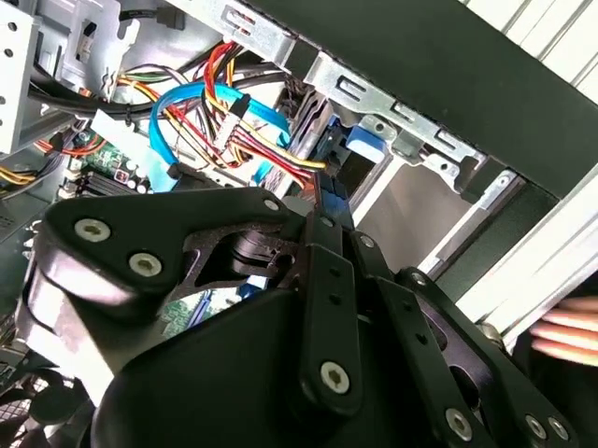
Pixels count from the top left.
[request] What depth would a depth sensor at the camera report for the spot at pixel 159,353, in centimeters? Leave out the unit.
[reply] 6.3
[request] Range to the spot at pixel 264,385, in centimeters? Leave out the unit.
[reply] 6.5
[request] Can you see whether the spot at pixel 238,363 or the spot at pixel 486,187 is farther from the camera?
[reply] spot at pixel 486,187
